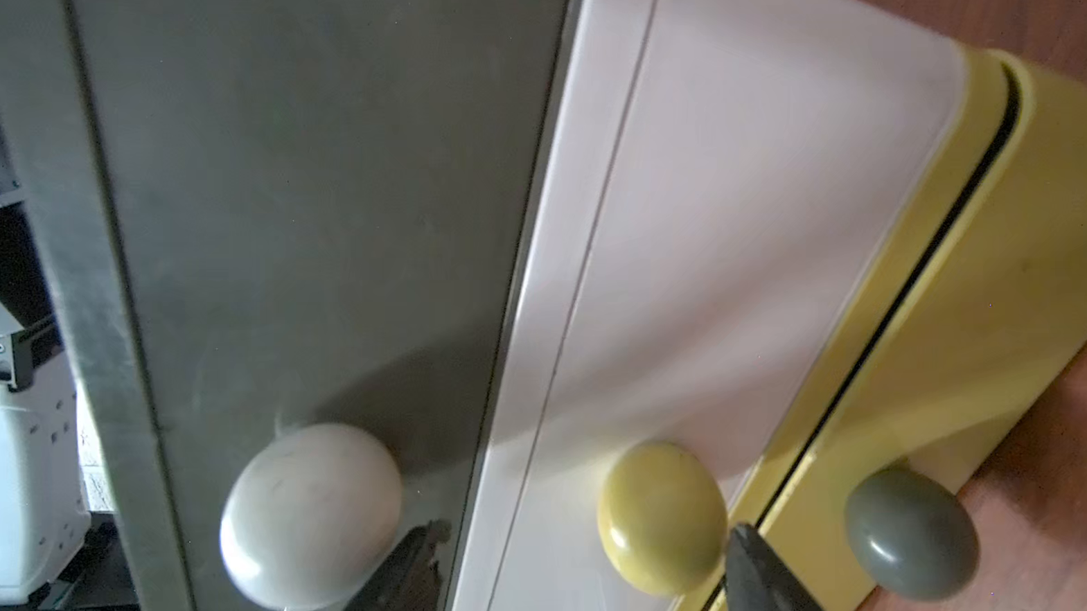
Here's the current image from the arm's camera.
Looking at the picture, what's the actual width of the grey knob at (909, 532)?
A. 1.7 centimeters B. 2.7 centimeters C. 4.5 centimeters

B

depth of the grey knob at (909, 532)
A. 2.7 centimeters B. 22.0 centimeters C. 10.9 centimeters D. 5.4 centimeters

C

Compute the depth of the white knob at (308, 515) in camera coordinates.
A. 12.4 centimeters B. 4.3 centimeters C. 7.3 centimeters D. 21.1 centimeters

C

